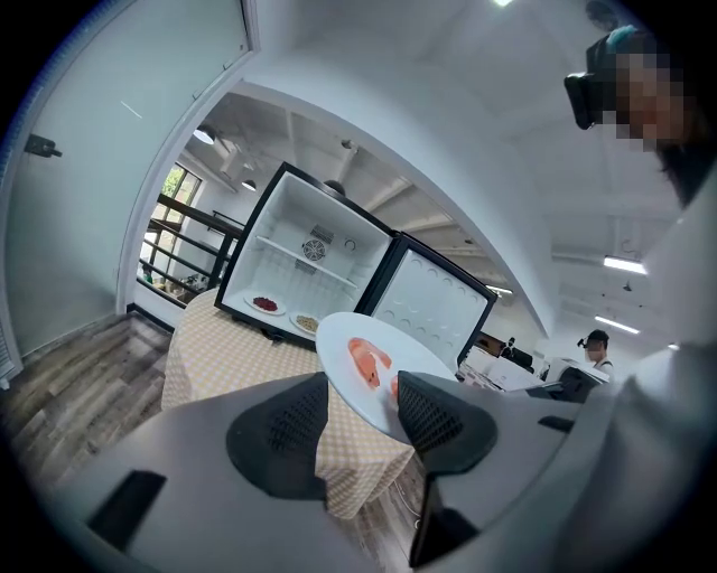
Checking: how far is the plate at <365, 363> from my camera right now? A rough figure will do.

~0.1 metres

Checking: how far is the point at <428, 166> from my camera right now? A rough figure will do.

~1.3 metres

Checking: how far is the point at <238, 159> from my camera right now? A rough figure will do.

~3.3 metres

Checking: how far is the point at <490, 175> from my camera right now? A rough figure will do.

~1.5 metres

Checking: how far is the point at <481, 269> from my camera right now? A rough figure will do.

~4.2 metres

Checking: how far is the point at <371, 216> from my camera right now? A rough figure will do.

~0.5 metres

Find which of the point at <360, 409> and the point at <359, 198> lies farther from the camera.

The point at <359, 198>

